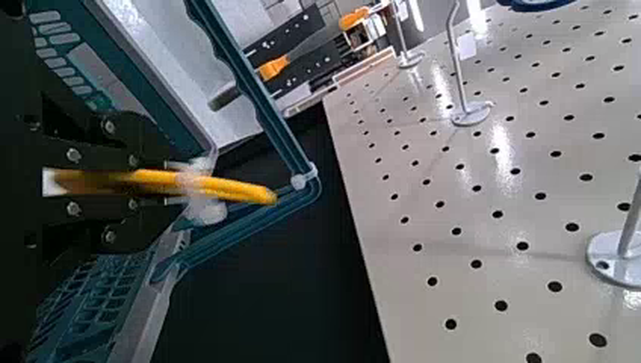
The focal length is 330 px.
depth of the spot at (x=564, y=242)
[cm] Round it. Say it as you would aloud. Nineteen centimetres.
Which is nearest the camera out of the spot at (x=362, y=174) and the spot at (x=431, y=324)? The spot at (x=431, y=324).
I need to know which of the spot at (x=89, y=336) and the spot at (x=365, y=288) is farther from the camera. The spot at (x=365, y=288).
Find the distance between the spot at (x=235, y=312) and the camera. [cm] Round it. Say it as you would aloud. Twenty-nine centimetres.
Could you estimate how far the spot at (x=340, y=47) is from the camera? [cm] Round it. Say it as you would aloud. Forty-four centimetres.
